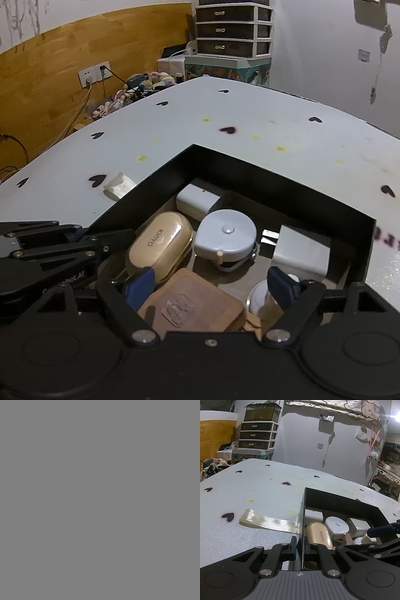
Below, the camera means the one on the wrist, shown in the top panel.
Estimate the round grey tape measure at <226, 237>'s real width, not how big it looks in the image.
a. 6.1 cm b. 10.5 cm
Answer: a.
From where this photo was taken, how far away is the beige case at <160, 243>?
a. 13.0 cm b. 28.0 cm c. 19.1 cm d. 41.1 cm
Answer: c.
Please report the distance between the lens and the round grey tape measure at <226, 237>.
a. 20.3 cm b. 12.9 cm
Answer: a.
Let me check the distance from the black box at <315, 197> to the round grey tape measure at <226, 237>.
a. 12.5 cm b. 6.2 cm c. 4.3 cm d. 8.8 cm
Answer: d.
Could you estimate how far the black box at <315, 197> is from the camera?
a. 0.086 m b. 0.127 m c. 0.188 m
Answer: c.
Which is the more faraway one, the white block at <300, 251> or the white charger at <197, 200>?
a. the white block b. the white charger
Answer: b.
